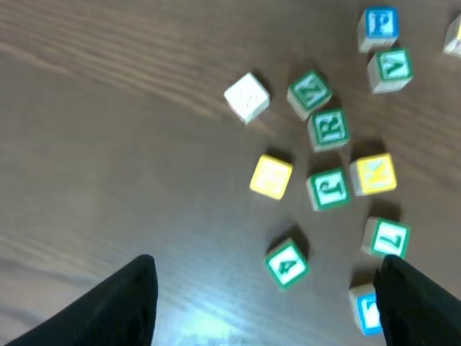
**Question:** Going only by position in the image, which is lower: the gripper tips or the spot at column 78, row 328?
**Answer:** The spot at column 78, row 328

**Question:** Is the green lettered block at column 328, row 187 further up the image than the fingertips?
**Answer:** Yes

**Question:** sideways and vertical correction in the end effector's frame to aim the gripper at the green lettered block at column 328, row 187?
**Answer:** Right 6 centimetres; down 9 centimetres

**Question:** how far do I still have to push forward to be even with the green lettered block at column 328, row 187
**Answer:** Around 19 centimetres

